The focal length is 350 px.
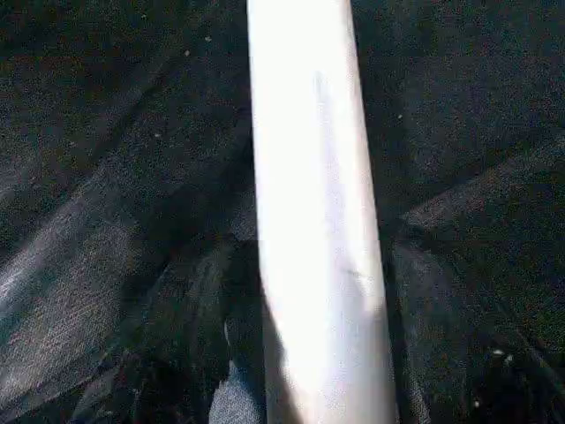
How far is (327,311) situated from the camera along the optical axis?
0.08m

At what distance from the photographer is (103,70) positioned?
0.424 ft

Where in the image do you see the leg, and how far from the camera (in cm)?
(309,221), 8.4 cm

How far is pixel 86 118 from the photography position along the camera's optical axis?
125 millimetres

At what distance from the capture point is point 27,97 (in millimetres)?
127

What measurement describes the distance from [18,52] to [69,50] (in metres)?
0.02

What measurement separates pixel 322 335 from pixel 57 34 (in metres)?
0.15

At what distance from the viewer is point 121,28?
133 mm

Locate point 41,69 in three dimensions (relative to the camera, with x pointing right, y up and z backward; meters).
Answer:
(-0.091, 0.056, -0.130)

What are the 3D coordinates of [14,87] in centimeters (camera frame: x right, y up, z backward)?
(-9.9, 4.8, -12.8)

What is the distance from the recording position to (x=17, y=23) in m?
0.13

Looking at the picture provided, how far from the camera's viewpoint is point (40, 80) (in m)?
0.13

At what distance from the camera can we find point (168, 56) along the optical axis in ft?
0.43

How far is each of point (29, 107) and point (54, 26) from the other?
0.117 ft
